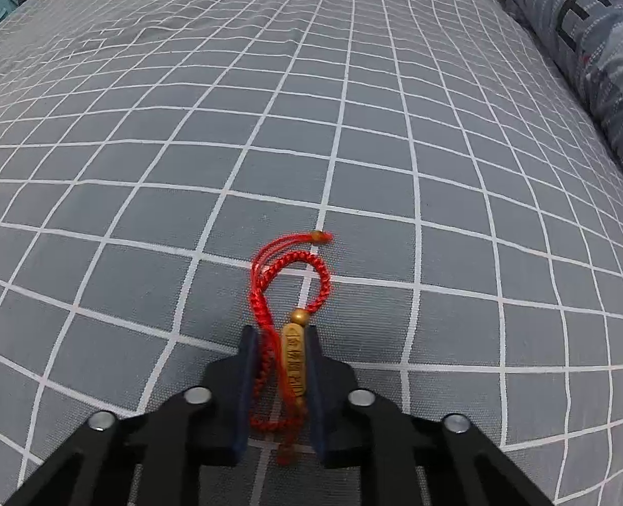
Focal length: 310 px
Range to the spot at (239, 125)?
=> I'd estimate 7.2 inches.
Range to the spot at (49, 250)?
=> I'd estimate 4.8 inches.
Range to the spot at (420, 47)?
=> I'd estimate 12.2 inches.
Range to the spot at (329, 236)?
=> I'd estimate 5.7 inches.
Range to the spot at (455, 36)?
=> I'd estimate 14.3 inches.
